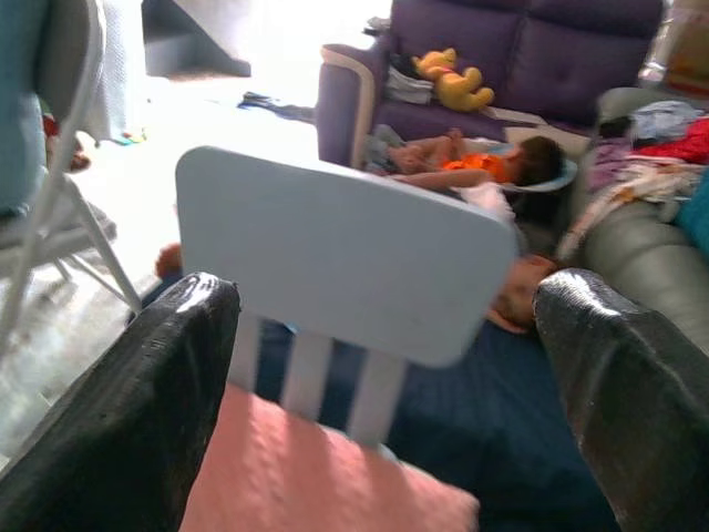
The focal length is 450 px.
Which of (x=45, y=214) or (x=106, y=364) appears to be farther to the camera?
(x=45, y=214)

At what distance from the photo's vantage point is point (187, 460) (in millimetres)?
76

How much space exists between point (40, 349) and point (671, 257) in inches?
50.46

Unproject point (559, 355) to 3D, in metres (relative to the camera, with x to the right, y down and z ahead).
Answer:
(0.043, 0.020, 0.095)

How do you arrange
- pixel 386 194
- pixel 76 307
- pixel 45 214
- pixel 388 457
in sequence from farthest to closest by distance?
pixel 76 307, pixel 45 214, pixel 388 457, pixel 386 194

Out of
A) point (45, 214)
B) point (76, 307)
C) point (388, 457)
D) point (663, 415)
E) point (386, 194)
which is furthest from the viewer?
point (76, 307)

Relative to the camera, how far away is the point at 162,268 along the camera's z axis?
860 mm

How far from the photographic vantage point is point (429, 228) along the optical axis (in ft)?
1.42

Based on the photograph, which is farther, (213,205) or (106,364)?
(213,205)

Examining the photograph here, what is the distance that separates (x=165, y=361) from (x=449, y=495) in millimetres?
514

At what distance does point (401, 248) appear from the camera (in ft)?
1.46

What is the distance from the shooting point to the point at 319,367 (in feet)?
1.73

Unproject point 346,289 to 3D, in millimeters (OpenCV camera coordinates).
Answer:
(-10, 30, 473)

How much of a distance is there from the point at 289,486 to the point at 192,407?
424 millimetres

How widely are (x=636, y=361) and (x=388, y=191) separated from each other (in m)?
0.37

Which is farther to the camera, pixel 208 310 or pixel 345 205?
pixel 345 205

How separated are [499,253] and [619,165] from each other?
0.90 meters

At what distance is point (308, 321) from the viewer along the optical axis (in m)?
0.50

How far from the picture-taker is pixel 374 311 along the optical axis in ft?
1.56

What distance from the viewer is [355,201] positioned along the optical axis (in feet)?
1.44

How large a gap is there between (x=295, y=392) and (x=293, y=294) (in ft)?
0.45

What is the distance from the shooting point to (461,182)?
3.274 ft

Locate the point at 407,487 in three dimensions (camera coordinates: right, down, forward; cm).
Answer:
(5.5, 24.4, 48.4)
